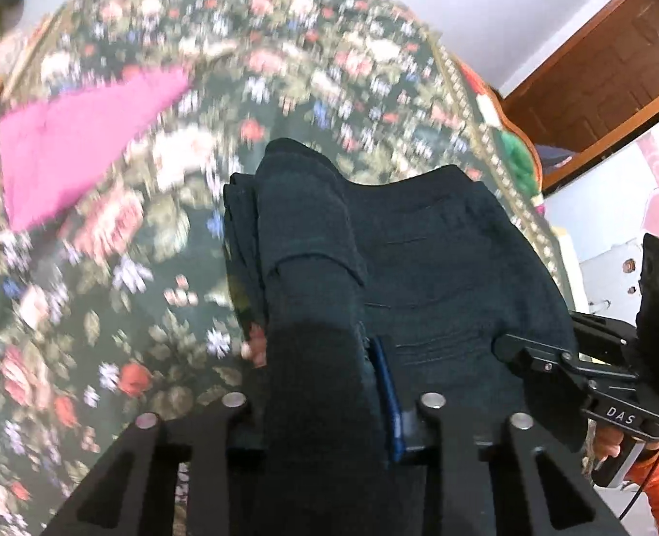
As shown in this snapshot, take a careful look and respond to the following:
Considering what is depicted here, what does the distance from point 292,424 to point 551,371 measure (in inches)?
5.99

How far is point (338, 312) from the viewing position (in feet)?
0.35

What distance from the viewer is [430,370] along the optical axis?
0.476 ft

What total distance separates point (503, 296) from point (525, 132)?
211.2 cm

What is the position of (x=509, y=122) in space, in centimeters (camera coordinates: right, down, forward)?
(31.9, -25.9, 41.3)

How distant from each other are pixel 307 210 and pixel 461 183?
0.13 m

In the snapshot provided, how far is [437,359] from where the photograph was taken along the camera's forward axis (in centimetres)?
14.9

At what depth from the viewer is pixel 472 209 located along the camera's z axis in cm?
19.1

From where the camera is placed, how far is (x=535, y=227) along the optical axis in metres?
0.30

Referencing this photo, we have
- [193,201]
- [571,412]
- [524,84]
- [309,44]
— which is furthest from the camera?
[524,84]

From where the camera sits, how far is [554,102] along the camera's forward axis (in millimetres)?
1302

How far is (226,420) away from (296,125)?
230 mm

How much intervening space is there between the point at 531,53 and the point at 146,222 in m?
2.43

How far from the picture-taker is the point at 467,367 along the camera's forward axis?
0.489 feet

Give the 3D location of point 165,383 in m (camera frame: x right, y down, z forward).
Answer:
(-0.086, 0.060, 0.131)

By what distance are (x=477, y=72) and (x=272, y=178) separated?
2213mm

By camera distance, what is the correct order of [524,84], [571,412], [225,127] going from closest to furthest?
[571,412] → [225,127] → [524,84]

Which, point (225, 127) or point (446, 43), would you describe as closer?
point (225, 127)

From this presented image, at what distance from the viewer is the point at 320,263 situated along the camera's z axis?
0.12 m

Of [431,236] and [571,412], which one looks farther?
[431,236]

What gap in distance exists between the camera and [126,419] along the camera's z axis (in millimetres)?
115

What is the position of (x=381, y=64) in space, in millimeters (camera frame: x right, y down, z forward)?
(76, -305, 367)

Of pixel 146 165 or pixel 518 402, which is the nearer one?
pixel 518 402
